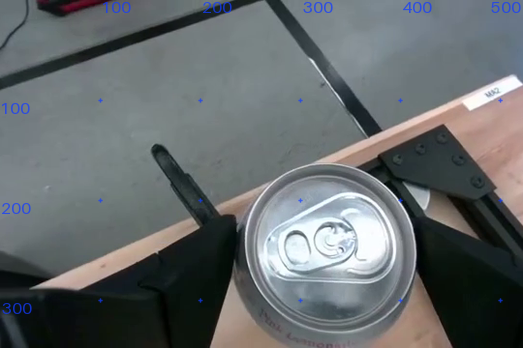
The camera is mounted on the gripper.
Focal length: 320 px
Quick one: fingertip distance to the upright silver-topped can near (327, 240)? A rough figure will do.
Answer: 10 mm.
